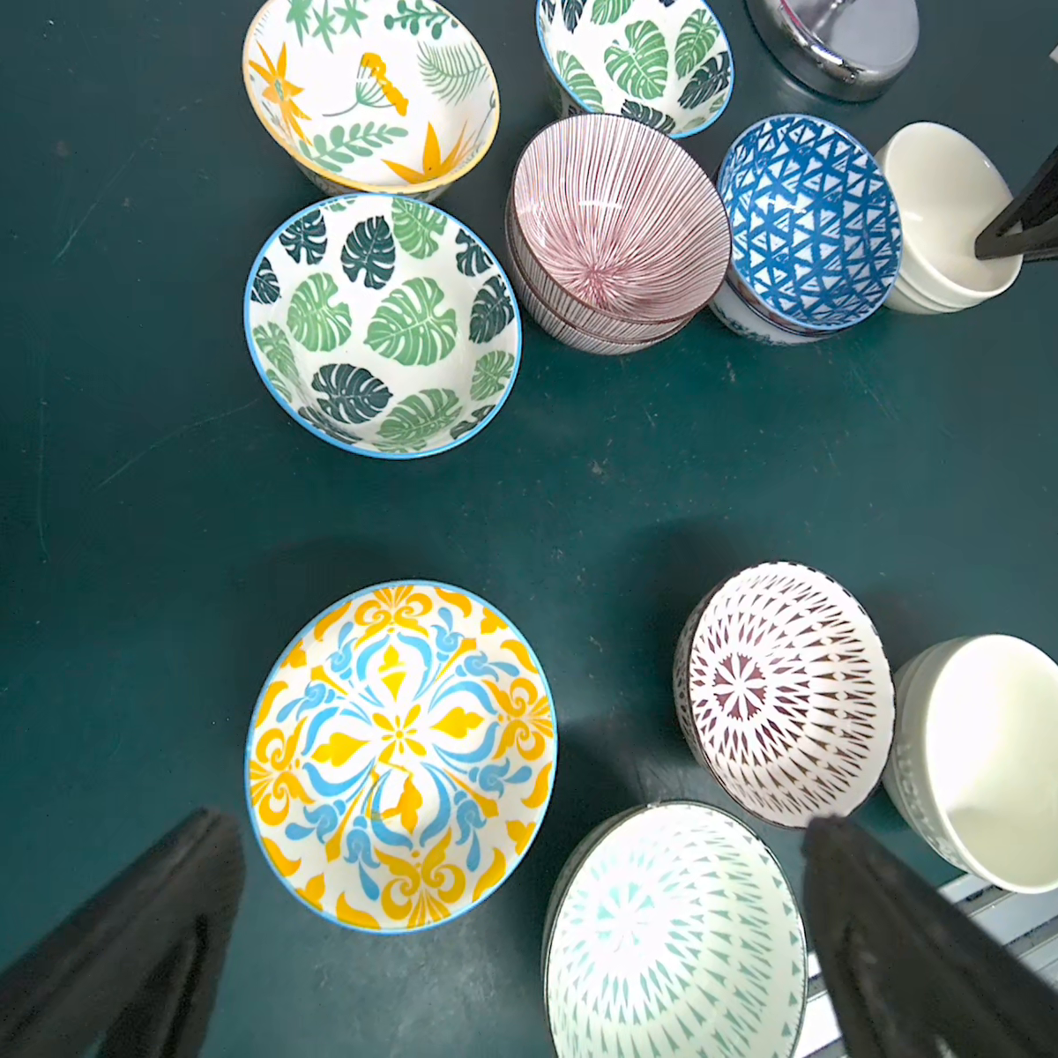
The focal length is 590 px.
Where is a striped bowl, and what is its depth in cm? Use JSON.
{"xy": [616, 218], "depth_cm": 33.1}
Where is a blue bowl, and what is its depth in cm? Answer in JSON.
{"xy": [806, 213], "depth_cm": 36.4}
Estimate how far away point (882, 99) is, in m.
0.463
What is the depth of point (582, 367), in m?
0.346
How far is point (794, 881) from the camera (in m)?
0.316
